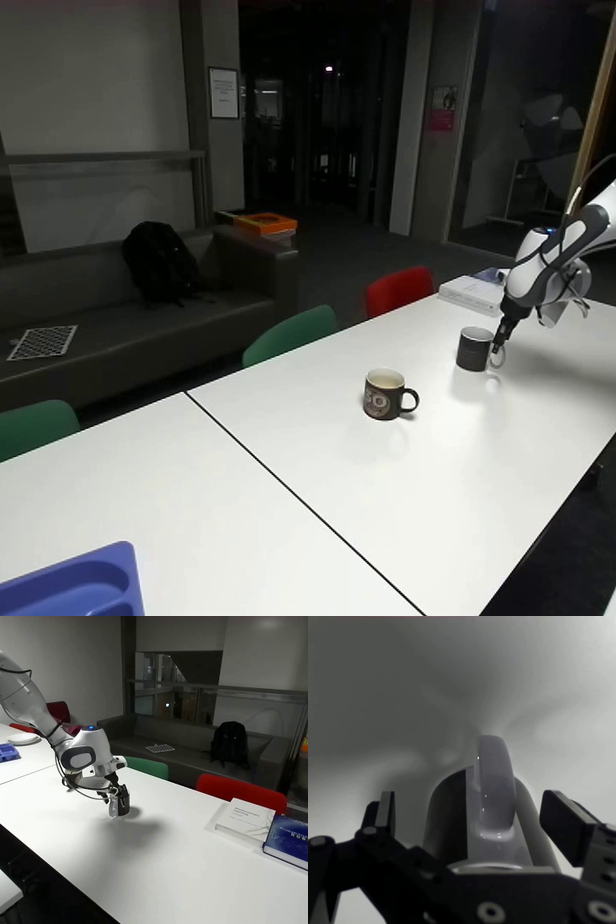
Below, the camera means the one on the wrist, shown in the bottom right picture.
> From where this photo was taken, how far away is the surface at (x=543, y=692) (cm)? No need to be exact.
about 21 cm
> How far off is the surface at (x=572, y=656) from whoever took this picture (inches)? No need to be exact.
about 8 in
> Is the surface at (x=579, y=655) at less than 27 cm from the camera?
yes
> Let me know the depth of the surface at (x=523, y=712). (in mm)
about 219 mm
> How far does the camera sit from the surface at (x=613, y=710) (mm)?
about 219 mm
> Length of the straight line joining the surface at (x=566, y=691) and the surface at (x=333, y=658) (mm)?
about 163 mm
